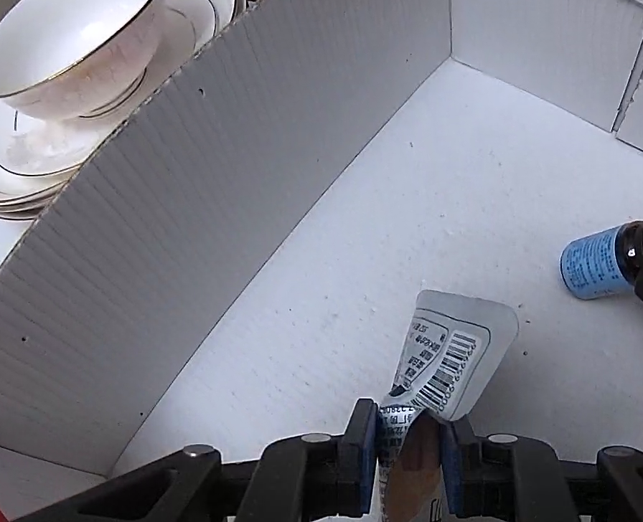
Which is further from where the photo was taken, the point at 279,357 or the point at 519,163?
the point at 519,163

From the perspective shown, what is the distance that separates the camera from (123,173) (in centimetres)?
15.5

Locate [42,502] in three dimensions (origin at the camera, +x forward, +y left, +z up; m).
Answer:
(0.137, 0.089, -0.071)

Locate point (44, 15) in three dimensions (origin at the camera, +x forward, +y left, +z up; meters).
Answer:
(0.260, 0.166, 0.141)

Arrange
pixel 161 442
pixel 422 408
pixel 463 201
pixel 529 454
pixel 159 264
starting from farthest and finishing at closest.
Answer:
pixel 463 201
pixel 161 442
pixel 159 264
pixel 422 408
pixel 529 454

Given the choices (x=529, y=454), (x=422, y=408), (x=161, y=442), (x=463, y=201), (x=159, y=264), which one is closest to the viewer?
(x=529, y=454)

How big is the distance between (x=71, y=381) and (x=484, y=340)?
0.14 metres

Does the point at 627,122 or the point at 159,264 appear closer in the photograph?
the point at 159,264

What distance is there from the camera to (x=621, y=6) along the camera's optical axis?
0.18m

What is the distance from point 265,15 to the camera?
0.17 meters

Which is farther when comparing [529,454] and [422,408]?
[422,408]

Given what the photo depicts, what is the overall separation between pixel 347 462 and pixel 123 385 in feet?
0.41

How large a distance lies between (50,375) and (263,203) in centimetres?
10.8

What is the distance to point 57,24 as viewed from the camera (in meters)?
0.26

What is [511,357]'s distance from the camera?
20.2 cm

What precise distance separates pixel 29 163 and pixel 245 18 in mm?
171

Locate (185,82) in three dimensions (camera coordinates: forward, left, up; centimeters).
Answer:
(15.8, 4.3, 5.5)

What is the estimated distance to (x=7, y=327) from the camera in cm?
14.1

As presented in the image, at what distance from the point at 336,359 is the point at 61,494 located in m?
0.12

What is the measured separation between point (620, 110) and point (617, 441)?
15.8 cm

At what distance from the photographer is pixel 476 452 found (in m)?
0.10

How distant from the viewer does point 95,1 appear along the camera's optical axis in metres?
0.27

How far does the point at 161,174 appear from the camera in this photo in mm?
169
